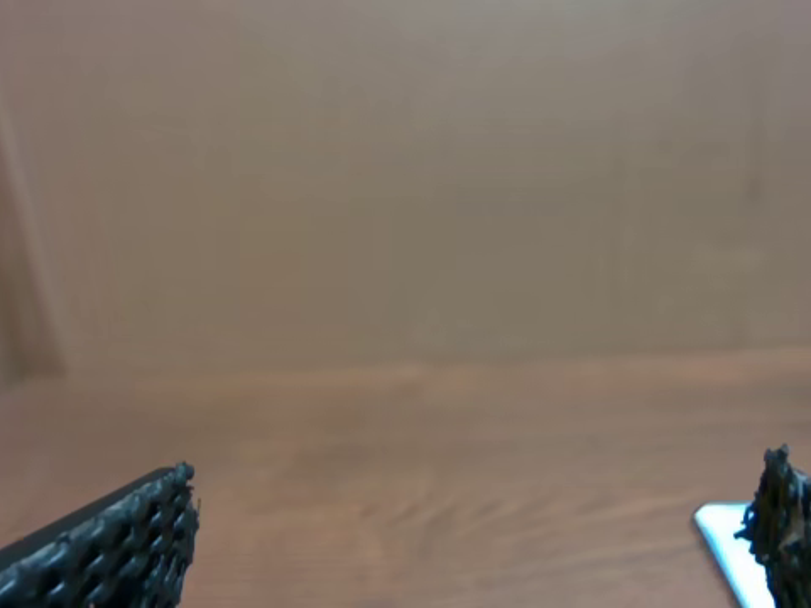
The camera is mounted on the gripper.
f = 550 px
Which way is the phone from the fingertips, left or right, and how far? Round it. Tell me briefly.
Probably 18 centimetres to the right.

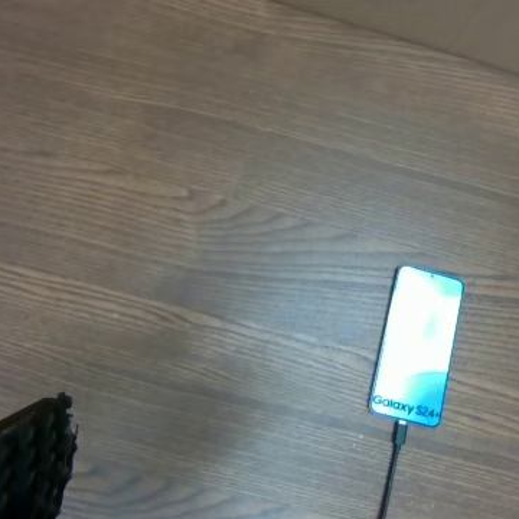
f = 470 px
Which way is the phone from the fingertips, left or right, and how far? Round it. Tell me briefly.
Probably 13 centimetres to the right.

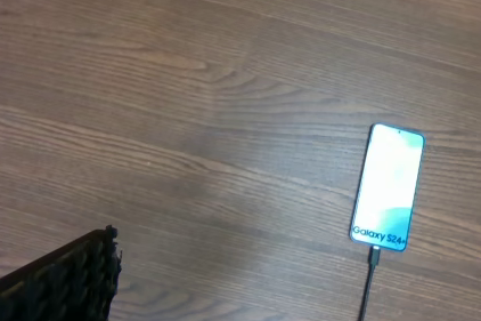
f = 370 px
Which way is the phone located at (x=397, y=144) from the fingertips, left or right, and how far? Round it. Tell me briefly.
Probably 14 centimetres to the right.

